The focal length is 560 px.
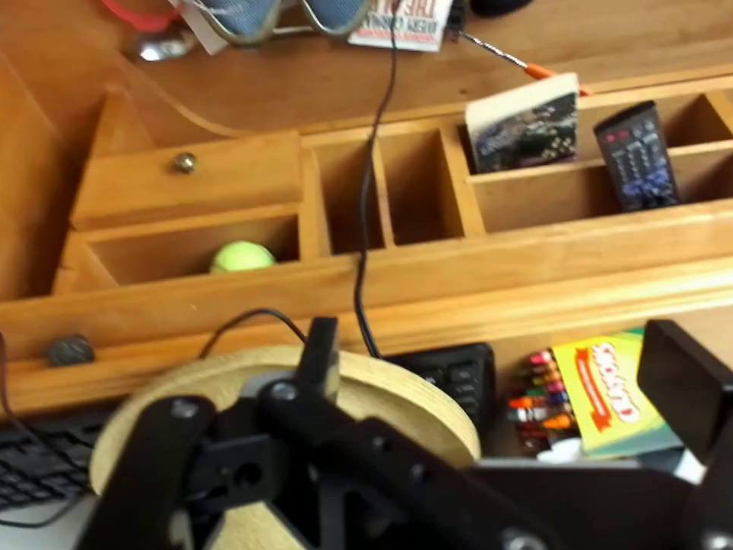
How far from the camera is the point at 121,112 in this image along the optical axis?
24.80 inches

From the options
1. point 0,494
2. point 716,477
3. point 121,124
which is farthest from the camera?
point 121,124

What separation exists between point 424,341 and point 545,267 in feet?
0.346

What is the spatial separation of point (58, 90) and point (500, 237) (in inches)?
21.07

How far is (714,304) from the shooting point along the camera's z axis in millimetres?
387

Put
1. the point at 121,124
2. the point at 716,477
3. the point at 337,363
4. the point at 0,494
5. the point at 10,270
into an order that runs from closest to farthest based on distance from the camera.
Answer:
the point at 716,477 < the point at 337,363 < the point at 0,494 < the point at 10,270 < the point at 121,124

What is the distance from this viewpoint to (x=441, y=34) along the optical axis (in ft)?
2.117

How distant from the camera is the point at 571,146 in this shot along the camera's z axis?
0.550 meters

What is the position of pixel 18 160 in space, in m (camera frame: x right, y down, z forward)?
(-0.368, -0.122, 0.605)

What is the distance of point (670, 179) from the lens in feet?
1.639

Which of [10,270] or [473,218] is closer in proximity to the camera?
[473,218]

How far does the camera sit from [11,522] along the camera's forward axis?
1.740ft

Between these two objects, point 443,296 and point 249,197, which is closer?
point 443,296

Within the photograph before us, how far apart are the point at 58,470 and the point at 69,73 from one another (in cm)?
42.1

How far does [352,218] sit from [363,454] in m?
0.534

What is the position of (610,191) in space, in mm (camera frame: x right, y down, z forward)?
(230, -79, 523)

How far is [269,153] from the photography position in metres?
0.545

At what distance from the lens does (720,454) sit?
0.288 ft

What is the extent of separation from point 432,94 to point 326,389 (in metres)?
0.645

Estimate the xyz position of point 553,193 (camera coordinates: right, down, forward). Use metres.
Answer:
(0.177, -0.077, 0.527)

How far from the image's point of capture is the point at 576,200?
533 mm

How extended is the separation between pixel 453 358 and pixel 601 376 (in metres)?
0.109

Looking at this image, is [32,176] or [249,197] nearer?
[249,197]
